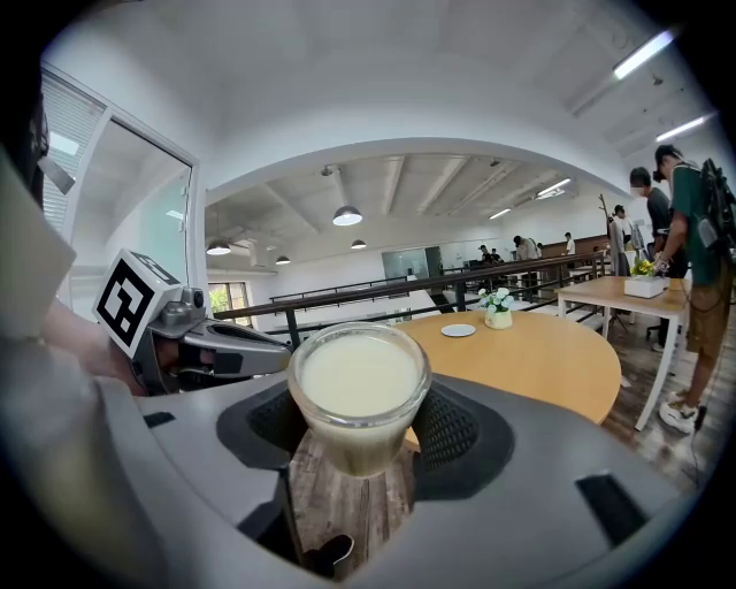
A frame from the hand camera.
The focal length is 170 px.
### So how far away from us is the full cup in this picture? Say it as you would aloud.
six centimetres

